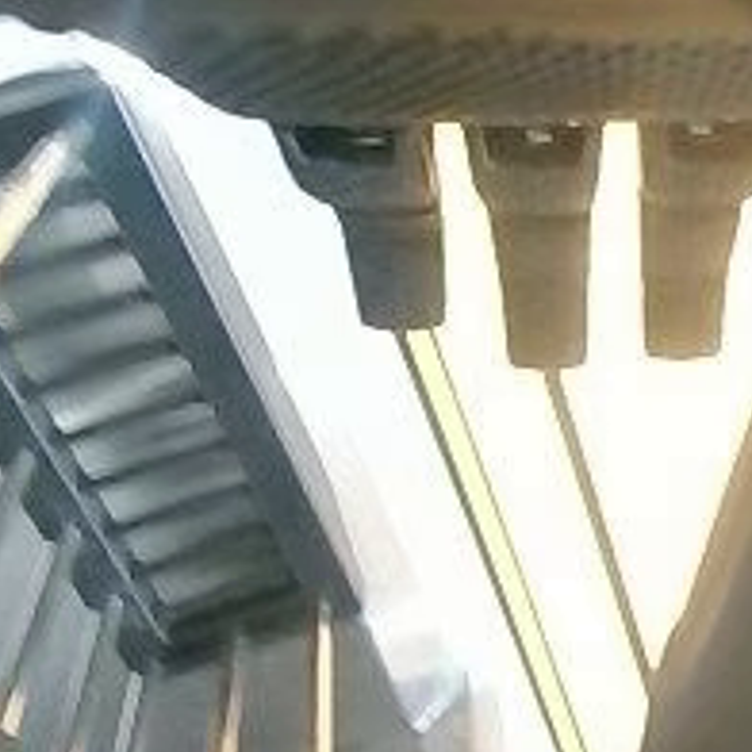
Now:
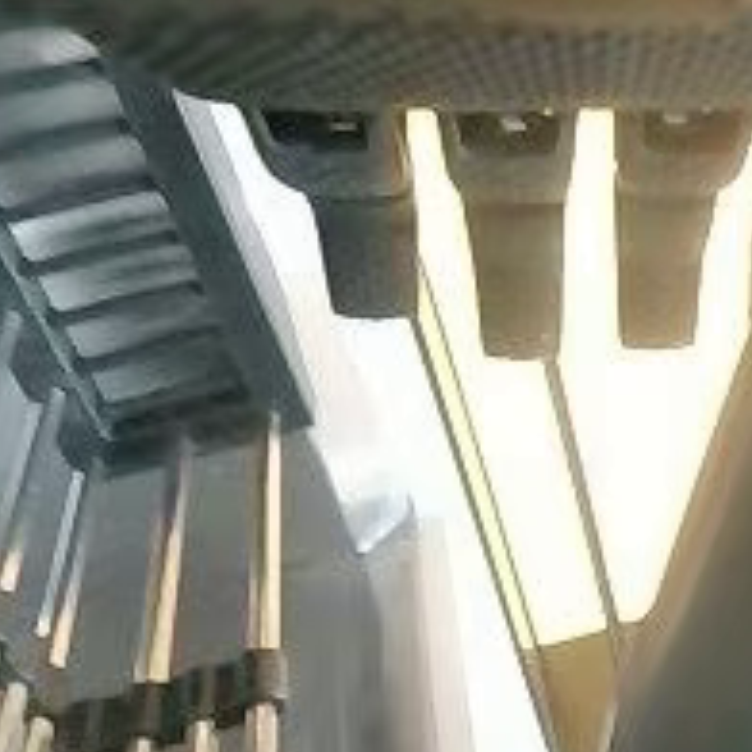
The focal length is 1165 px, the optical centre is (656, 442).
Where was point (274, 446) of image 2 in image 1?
[324, 636]
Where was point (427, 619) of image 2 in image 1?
out of view
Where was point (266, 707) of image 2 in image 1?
out of view
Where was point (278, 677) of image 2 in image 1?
out of view
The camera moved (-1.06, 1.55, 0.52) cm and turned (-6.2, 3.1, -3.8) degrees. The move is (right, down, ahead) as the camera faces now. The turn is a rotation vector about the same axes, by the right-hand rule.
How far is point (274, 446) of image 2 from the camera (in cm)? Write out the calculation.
Same point in image 1: (324, 636)
Lens distortion: small
With the camera's turn undone = (324, 636) rotated by (6.2, -3.1, 3.8) degrees = (251, 486)
Shift in y = 486 - 446 = 40 px
Pixels from centre = 486 - 442 = 44 px
Depth = (focal length * move down - pixels from centre * move ahead) / shift = (1165 * 1.55 - 44 * 0.52) / 40 = (1805.75 - 22.88) / 40 = 1782.87 / 40 = 44.6 cm
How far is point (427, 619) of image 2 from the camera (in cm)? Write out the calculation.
Same point in image 1: out of view, so can't triangulate
Estimated depth ~ 50.3 cm
